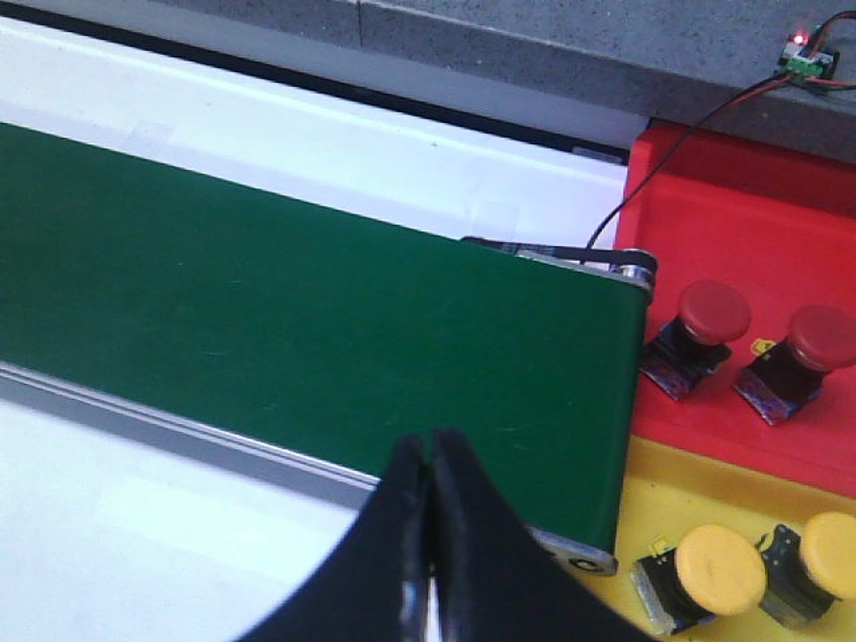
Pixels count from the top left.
**Question:** Does the green belt at (x=309, y=309) lie closer than 400 mm to the tips of the claw?
(a) Yes
(b) No
**Answer:** a

**Question:** Does the yellow tray at (x=668, y=502) lie closer than 200 mm to the tips of the claw?
(a) No
(b) Yes
**Answer:** a

